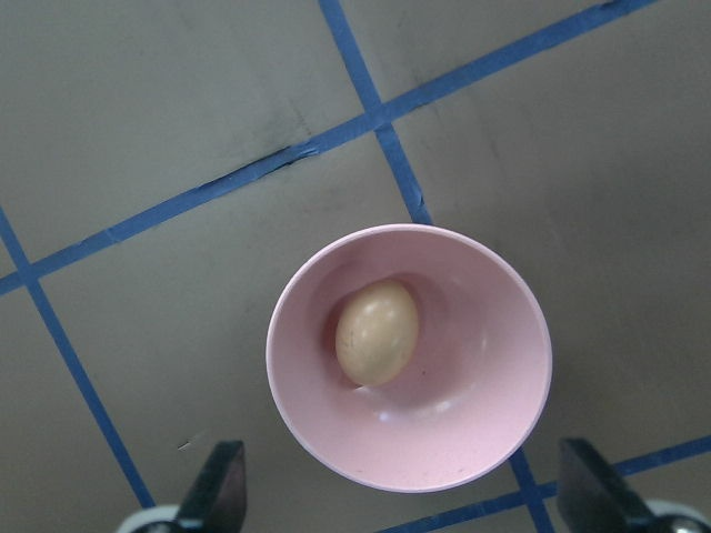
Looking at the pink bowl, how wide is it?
13.5 cm.
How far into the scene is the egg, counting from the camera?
26.3 cm.
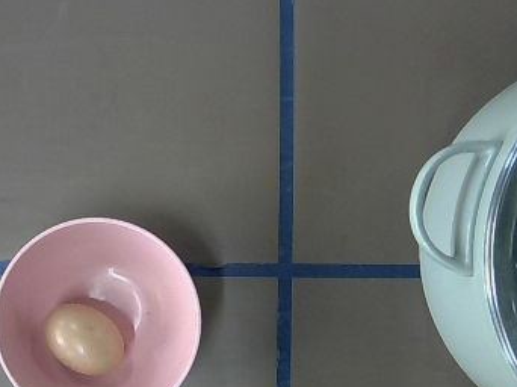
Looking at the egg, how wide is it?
5.8 cm.
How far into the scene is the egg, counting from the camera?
46.7 cm.
